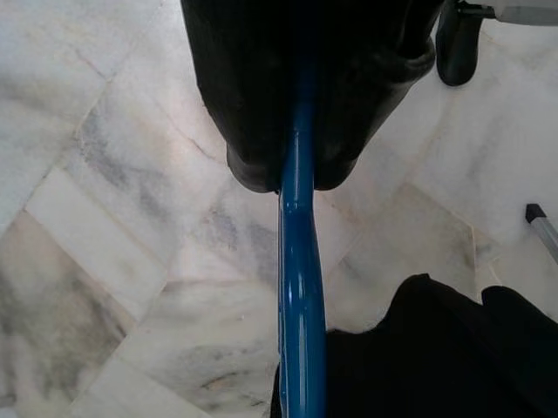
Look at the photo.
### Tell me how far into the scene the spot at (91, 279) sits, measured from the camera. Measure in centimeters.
roughly 68 cm

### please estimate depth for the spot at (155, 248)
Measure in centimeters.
roughly 67 cm

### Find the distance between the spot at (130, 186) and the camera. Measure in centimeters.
roughly 65 cm

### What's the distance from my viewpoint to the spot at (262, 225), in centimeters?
roughly 66 cm

